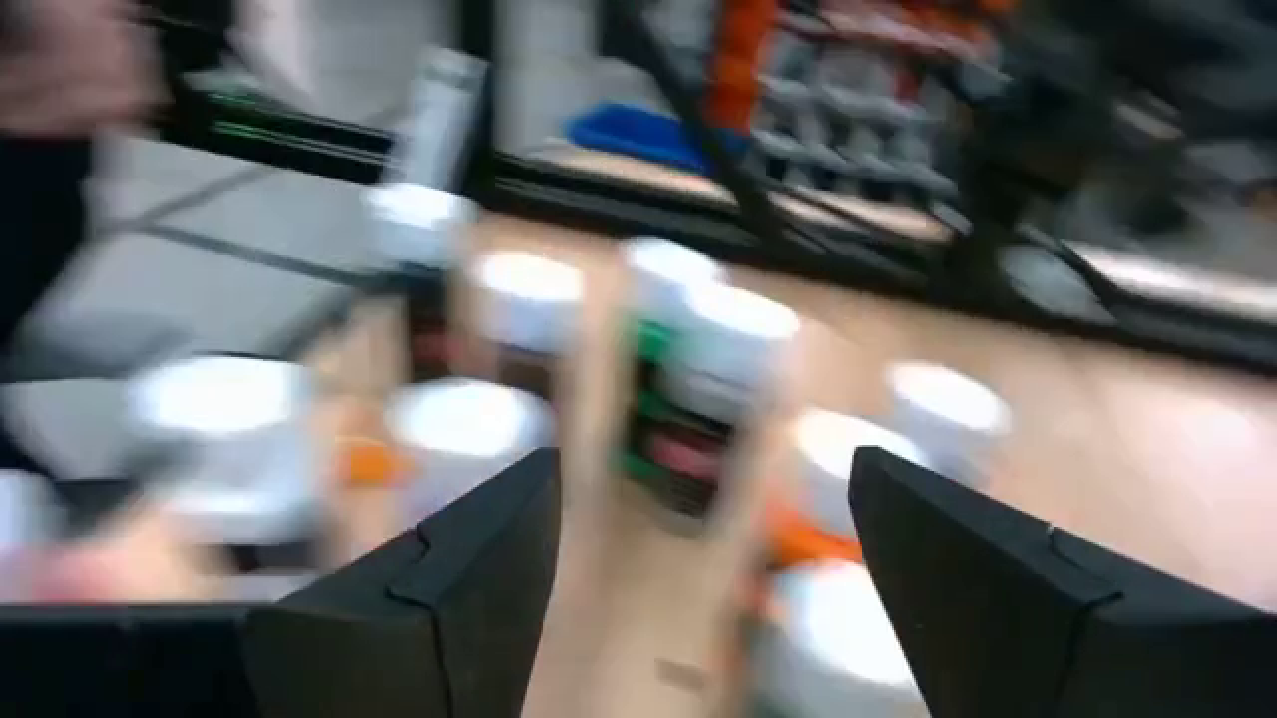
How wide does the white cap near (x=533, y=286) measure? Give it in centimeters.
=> 2.9 cm
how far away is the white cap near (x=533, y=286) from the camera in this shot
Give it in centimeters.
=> 21.1 cm
